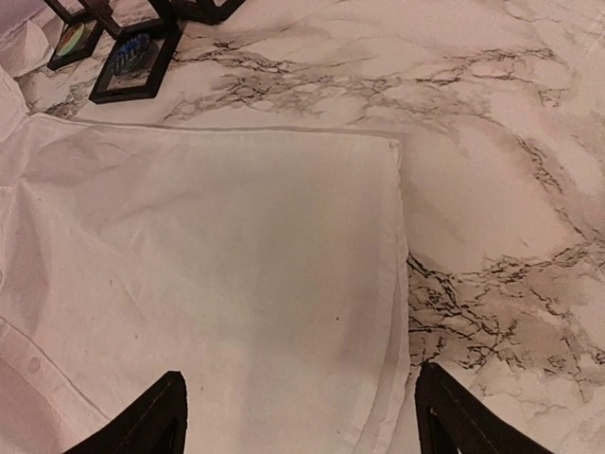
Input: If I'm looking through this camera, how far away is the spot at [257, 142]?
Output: Looks like 0.183 metres.
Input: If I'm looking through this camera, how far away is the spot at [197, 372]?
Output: Looks like 0.161 metres.
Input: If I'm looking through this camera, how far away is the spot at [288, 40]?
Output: Looks like 0.206 metres.
